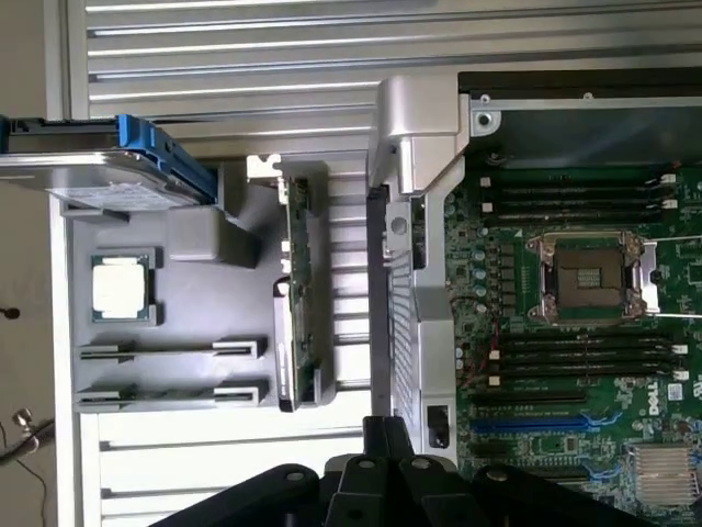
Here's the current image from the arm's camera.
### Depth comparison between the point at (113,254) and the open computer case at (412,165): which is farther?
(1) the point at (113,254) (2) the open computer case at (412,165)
(1)

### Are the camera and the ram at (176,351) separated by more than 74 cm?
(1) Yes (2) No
(2)

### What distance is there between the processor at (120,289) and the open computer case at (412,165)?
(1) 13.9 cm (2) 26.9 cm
(2)

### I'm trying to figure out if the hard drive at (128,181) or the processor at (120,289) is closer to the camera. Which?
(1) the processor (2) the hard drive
(2)

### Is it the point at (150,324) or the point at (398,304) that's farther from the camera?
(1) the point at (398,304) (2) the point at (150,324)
(2)

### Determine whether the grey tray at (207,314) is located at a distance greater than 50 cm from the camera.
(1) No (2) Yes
(1)

